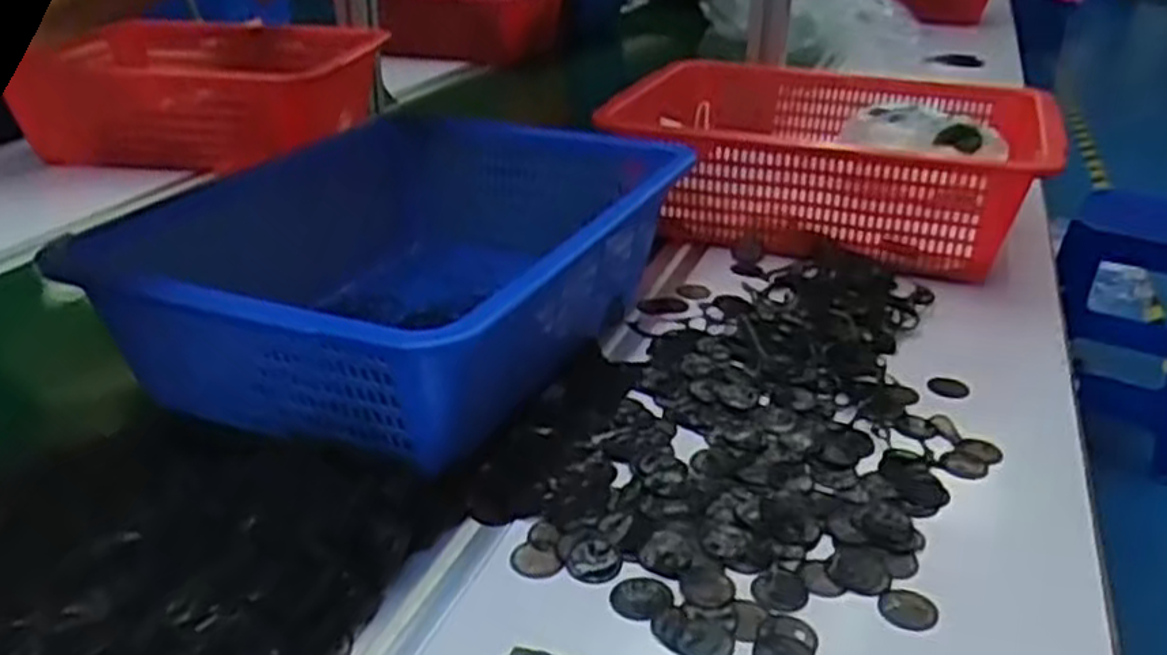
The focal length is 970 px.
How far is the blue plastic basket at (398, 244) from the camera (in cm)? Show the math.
Edges: (132, 373), (696, 157)
Real size ~ 43.2 cm
Size in pixels = sqrt((696 - 132)**2 + (373 - 157)**2) = 604 px
Distance from the camera = focal length * real size / size in pixels = 970 * 43.2 / 604 = 69.4 cm
